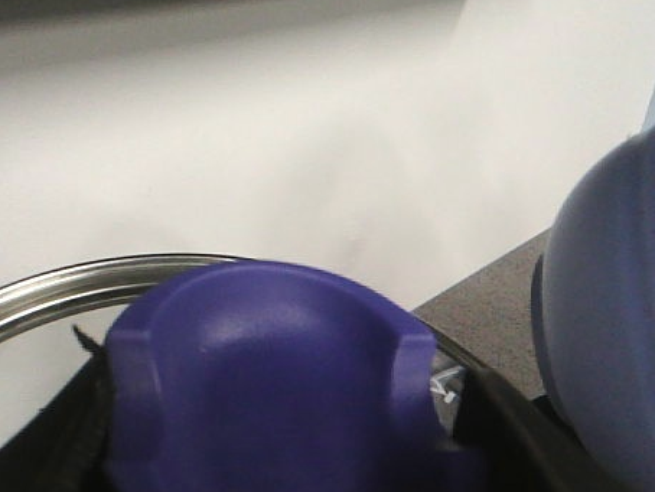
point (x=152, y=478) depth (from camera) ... 7.8 cm
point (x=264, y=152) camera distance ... 39.0 cm
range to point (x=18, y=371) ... 32.8 cm
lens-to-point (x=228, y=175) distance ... 37.7 cm
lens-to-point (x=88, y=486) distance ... 7.6 cm
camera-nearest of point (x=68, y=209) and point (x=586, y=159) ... Point (x=68, y=209)
